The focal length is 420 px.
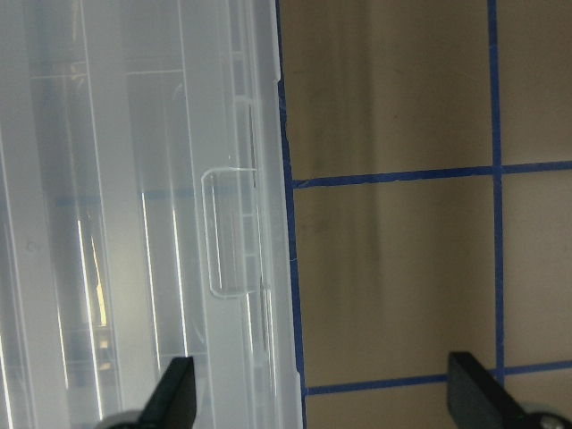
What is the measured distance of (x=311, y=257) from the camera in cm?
47.0

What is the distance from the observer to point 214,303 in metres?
0.370

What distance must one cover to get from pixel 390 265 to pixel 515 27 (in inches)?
11.71

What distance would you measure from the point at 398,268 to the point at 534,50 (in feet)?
0.938

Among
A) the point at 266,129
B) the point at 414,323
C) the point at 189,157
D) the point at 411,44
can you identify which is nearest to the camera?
the point at 266,129

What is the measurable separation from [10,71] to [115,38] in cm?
9.7

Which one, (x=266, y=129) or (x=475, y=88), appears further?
(x=475, y=88)

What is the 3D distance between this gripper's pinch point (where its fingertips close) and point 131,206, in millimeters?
274

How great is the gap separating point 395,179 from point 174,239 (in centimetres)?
24.8

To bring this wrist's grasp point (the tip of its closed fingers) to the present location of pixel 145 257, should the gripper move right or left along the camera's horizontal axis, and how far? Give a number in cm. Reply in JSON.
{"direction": "left", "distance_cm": 14.2}

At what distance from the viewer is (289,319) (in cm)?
31.6

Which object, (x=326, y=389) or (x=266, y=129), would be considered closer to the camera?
(x=266, y=129)

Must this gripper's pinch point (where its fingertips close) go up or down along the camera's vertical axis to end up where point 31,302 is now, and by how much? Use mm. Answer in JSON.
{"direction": "down", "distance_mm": 23}

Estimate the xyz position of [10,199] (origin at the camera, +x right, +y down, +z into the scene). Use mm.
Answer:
(-250, -13, 373)

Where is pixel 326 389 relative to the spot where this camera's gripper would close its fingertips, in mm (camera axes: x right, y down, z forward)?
(34, 148, 329)

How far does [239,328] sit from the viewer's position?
364 mm

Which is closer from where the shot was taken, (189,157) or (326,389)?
(189,157)

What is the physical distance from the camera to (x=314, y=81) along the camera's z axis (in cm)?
45.0

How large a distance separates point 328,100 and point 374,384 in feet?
1.094

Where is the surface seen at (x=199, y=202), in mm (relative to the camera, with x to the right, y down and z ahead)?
(-79, -11, 371)

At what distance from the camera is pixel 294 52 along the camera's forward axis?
445 millimetres

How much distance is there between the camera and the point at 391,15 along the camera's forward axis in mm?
447

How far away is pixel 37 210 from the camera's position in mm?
373

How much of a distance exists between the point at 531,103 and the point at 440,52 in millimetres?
119

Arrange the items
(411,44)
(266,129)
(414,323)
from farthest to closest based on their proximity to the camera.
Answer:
(414,323)
(411,44)
(266,129)

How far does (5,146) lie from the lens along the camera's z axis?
0.369 m

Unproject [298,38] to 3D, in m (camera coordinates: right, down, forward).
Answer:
(0.011, -0.188, 0.444)
